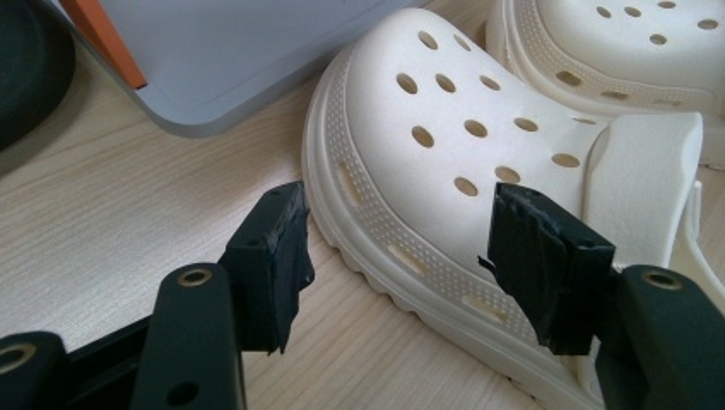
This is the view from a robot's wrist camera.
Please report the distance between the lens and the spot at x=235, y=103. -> 0.177 m.
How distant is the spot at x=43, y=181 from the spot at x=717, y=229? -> 0.409 m.
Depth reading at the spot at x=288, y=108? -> 0.197 m.
